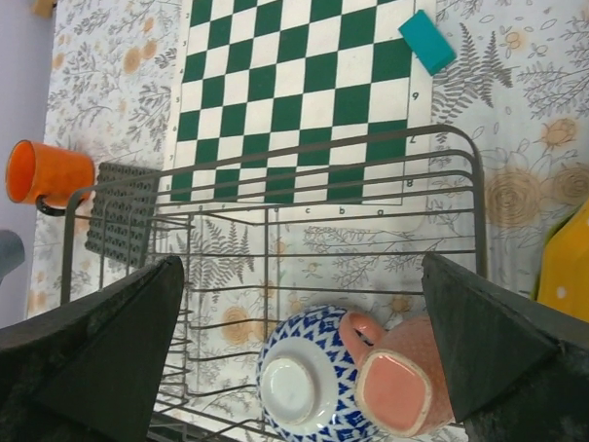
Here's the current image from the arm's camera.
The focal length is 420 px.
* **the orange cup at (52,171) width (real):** 10.9 centimeters
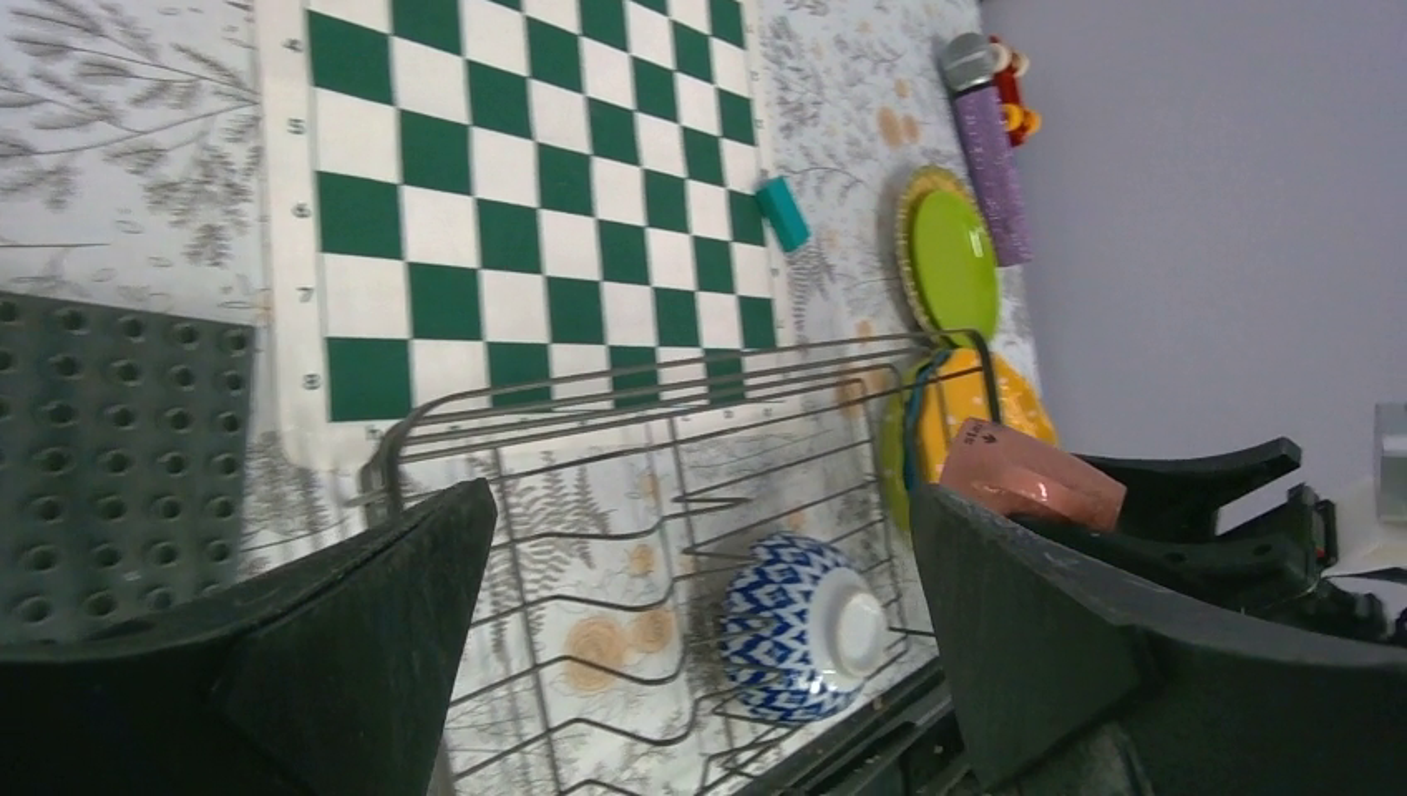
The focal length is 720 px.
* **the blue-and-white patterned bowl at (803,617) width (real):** 9.5 centimeters
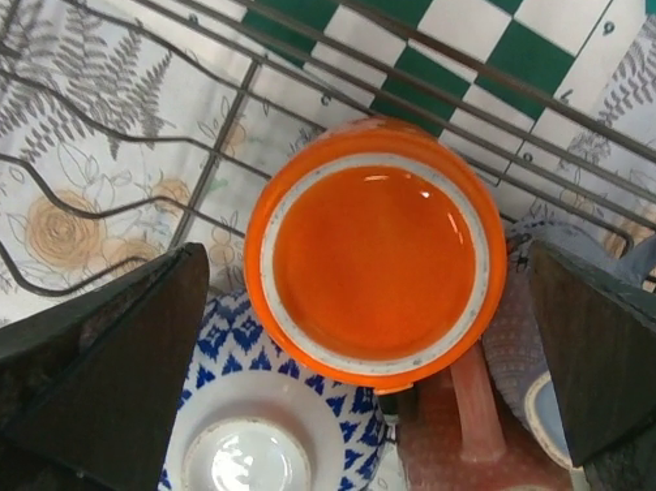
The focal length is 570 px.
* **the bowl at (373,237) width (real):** 8.0 centimeters
